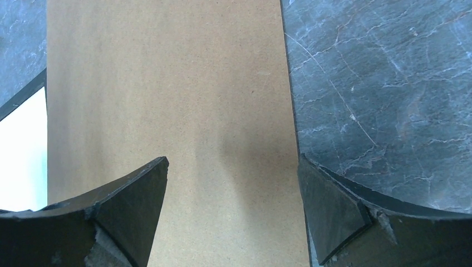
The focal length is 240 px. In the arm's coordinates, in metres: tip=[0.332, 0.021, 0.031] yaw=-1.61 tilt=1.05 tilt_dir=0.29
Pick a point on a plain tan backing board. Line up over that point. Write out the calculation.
Plain tan backing board: at (167, 73)
Where the gripper would land: (250, 160)
Gap right in the picture ~ -0.082 m
Gap up in the picture ~ 0.077 m
Picture right, in the arm's axes = (cos(yaw), sin(yaw)) = (cos(-1.61), sin(-1.61)) = (-0.039, -0.999)
Picture up, in the arm's axes = (-sin(yaw), cos(yaw)) = (0.999, -0.039)
Move = gap right * picture right + gap up * picture up = -0.082 * (-0.039, -0.999) + 0.077 * (0.999, -0.039) = (0.080, 0.079) m
Goal = tip + move = (0.332, 0.021) + (0.080, 0.079) = (0.412, 0.100) m
Distance to move = sqrt(0.080**2 + 0.079**2) = 0.112 m
Lined up before the move (within 0.02 m)? 0.112 >= 0.02, so no
